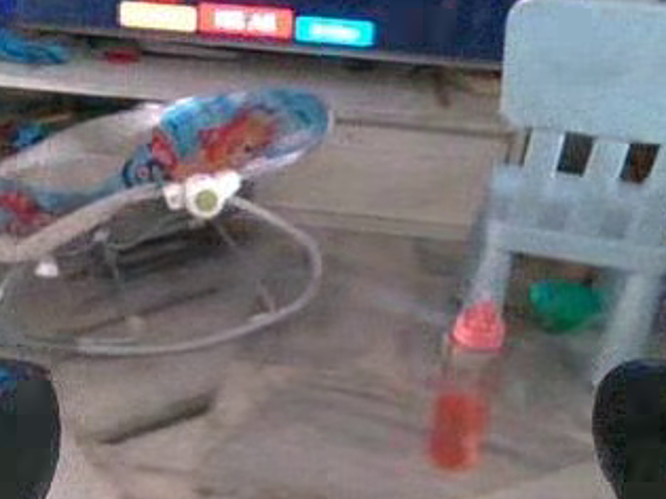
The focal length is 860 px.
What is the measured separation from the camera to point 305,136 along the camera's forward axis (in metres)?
1.498

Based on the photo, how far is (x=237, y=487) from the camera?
1.174 m

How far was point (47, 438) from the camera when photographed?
0.309ft

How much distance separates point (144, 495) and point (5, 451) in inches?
44.49

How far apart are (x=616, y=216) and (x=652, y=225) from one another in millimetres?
54

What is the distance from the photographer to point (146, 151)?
1638 mm

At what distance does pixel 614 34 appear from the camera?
4.036 ft

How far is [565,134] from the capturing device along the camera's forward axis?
1315mm

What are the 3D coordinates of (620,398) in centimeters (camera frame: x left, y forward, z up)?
(-3.2, 10.0, -1.7)

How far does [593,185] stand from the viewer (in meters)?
1.356

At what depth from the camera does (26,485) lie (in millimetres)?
87

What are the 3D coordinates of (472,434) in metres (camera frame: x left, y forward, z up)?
(-0.201, 1.249, -0.270)

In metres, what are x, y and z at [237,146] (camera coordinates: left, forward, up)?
(0.176, 1.583, 0.184)

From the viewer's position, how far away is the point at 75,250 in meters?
1.393
